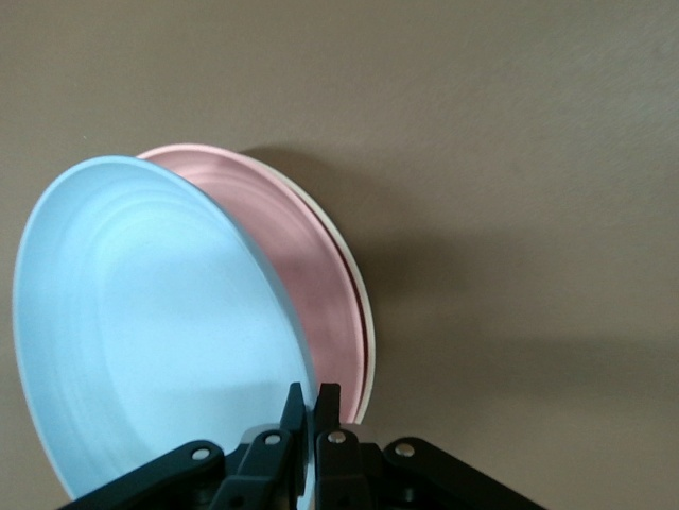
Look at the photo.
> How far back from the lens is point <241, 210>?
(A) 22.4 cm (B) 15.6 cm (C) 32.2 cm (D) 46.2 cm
A
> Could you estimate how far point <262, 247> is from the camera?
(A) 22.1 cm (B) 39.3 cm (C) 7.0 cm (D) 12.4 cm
A
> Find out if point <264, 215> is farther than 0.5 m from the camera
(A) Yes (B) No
B
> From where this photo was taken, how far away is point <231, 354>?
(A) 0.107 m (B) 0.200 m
B
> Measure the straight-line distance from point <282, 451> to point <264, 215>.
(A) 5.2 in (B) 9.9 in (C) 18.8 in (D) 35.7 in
A
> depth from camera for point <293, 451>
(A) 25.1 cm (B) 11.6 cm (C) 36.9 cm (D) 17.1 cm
B
